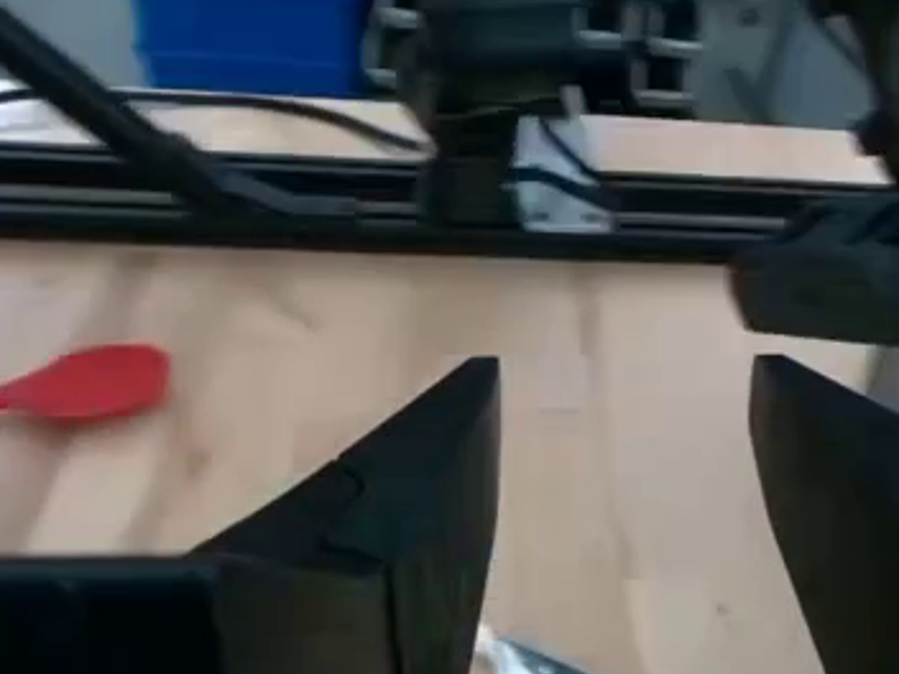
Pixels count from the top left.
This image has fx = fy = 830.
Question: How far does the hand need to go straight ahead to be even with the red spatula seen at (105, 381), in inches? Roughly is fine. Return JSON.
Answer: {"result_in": 9}

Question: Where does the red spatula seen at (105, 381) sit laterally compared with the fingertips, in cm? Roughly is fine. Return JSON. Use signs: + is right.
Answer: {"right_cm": -21}

